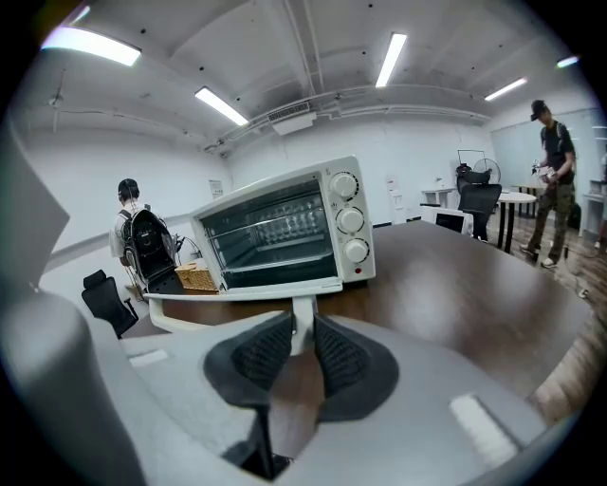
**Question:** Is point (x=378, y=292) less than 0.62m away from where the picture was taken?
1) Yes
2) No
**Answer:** 1

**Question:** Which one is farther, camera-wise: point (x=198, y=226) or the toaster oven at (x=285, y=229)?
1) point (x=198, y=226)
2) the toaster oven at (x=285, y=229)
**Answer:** 2

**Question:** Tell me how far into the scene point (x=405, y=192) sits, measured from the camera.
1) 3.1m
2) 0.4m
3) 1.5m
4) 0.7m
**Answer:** 1

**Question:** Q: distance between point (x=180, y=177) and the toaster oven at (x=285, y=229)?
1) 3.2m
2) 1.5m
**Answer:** 1

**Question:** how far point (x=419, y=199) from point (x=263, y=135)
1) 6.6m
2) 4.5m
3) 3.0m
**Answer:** 2

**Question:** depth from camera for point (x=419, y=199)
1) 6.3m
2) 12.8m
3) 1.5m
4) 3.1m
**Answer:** 4

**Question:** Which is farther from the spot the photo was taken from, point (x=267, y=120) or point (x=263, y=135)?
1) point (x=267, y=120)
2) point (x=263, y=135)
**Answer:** 2

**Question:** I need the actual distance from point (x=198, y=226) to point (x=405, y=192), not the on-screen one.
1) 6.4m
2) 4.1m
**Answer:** 2

